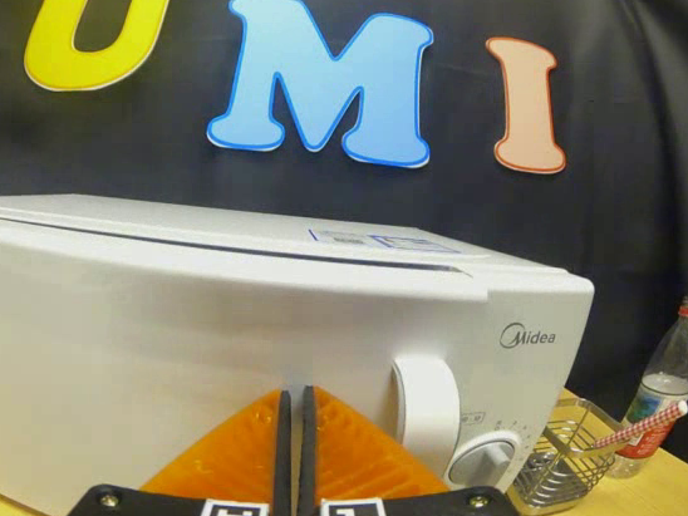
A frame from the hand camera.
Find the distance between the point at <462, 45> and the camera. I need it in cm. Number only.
61.3

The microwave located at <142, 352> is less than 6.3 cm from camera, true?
no

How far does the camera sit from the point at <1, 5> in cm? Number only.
43.8

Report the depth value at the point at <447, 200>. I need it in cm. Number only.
62.2

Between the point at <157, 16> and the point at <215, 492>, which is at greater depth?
point at <157, 16>

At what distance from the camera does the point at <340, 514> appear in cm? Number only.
6.8

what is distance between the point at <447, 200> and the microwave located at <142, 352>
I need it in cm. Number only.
56.3

